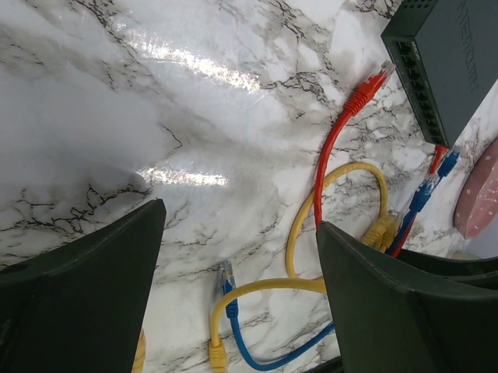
Prompt: how far forward must the claw go to be level with the black box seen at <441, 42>
No need to be exact.
Response: Roughly 0.14 metres.

Prompt: how far forward must the claw go to be level with the red plug seen at <366, 92>
No need to be exact.
Response: Roughly 0.11 metres.

Prompt: Compute the lateral displacement of the yellow plug seen at <219, 360> from the center of the fingertips. No need to be exact.
Response: 0.02 metres to the left.

Prompt: Determine if the black box is positioned left of the end effector. (yes/no)
Response: No.

